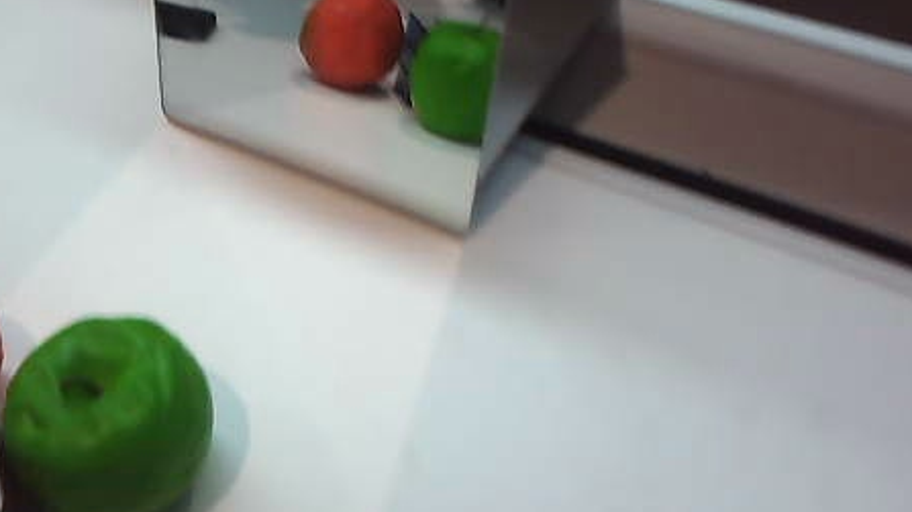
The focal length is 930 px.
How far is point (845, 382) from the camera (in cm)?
41.2
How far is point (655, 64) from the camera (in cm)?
54.5
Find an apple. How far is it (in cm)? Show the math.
Location: (109, 417)
Endpoints: (43, 342), (182, 501)
Apparent span = √((182 - 43)² + (501 - 342)²) = 211 px
Physical span ≈ 8.4 cm
Distance = focal length × physical span / apparent span = 930 × 8.4 / 211 = 37.0 cm
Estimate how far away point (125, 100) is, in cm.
55.5
